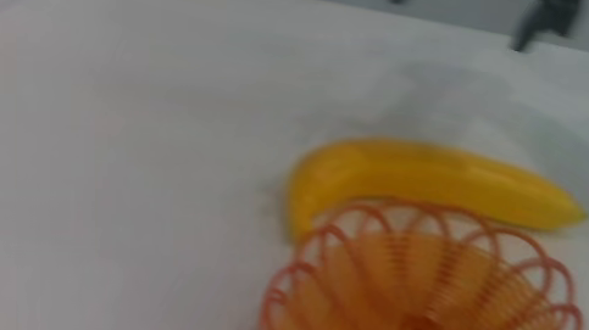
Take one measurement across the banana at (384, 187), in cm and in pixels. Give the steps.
Real size ~ 16.3 cm
Edges: (286, 192), (549, 180)
Size in the image = sqrt((549 - 286)**2 + (192 - 180)**2) = 263 px
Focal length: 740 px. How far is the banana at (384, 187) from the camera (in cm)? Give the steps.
Distance from the camera = focal length * real size / size in the image = 740 * 16.3 / 263 = 45.9 cm
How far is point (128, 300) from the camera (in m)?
0.368
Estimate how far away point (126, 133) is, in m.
0.514
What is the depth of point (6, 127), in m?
0.507
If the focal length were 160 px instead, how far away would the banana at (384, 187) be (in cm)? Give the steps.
Distance from the camera = focal length * real size / size in the image = 160 * 16.3 / 263 = 9.9 cm
